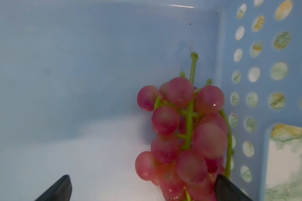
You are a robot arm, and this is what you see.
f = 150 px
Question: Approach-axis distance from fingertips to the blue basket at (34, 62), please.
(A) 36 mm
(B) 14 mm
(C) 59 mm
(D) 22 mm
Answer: (C) 59 mm

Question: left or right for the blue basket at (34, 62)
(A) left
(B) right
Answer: (A) left

